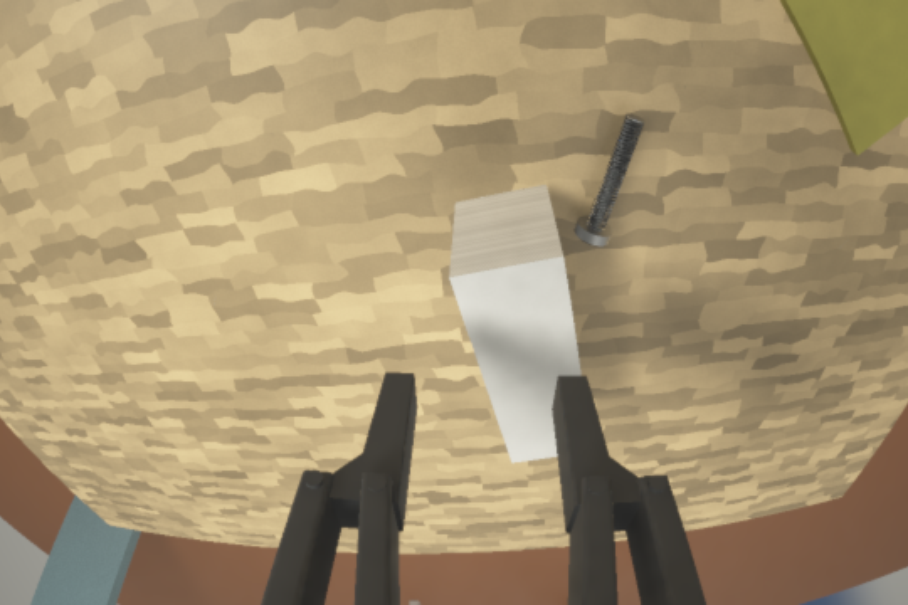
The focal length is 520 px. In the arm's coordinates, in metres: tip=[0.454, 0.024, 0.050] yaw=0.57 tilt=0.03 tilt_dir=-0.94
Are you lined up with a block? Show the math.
Block: at (515, 310)
Going straight down, the gripper lands at: (485, 313)
Error right in the image ≈ 0.011 m
Error up in the image ≈ 0.002 m
Image right, in the arm's axes = (cos(yaw), sin(yaw)) = (cos(0.57), sin(0.57)) = (0.842, 0.540)
Image up, in the arm's axes = (-sin(yaw), cos(yaw)) = (-0.540, 0.842)
Move = error right × image right + error up × image up = 0.011 × (0.842, 0.540) + 0.002 × (-0.540, 0.842) = (0.008, 0.008) m
New position = tip + move = (0.454, 0.024) + (0.008, 0.008) = (0.462, 0.032) m
Distance to move = √(0.008² + 0.008²) = 0.011 m
Lined up (within 0.02 m)? 0.011 < 0.02, so yes
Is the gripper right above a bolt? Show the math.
Bolt: at (611, 185)
Going straight down, the gripper lands at: (485, 313)
Error right in the image ≈ 0.048 m
Error up in the image ≈ 0.030 m
Image right, in the arm's axes = (cos(yaw), sin(yaw)) = (cos(0.57), sin(0.57)) = (0.842, 0.540)
Image up, in the arm's axes = (-sin(yaw), cos(yaw)) = (-0.540, 0.842)
Move = error right × image right + error up × image up = 0.048 × (0.842, 0.540) + 0.030 × (-0.540, 0.842) = (0.024, 0.051) m
New position = tip + move = (0.454, 0.024) + (0.024, 0.051) = (0.478, 0.075) m
Distance to move = √(0.024² + 0.051²) = 0.056 m
Lined up (within 0.02 m)? 0.056 ≥ 0.02, so no
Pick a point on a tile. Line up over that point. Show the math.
Tile: at (878, 57)
Going straight down, the gripper lands at: (485, 313)
Error right in the image ≈ 0.160 m
Error up in the image ≈ 0.099 m
Image right, in the arm's axes = (cos(yaw), sin(yaw)) = (cos(0.57), sin(0.57)) = (0.842, 0.540)
Image up, in the arm's axes = (-sin(yaw), cos(yaw)) = (-0.540, 0.842)
Move = error right × image right + error up × image up = 0.160 × (0.842, 0.540) + 0.099 × (-0.540, 0.842) = (0.081, 0.170) m
New position = tip + move = (0.454, 0.024) + (0.081, 0.170) = (0.535, 0.194) m
Distance to move = √(0.081² + 0.170²) = 0.188 m
Lined up before moving (within 0.02 m)? 0.188 ≥ 0.02, so no
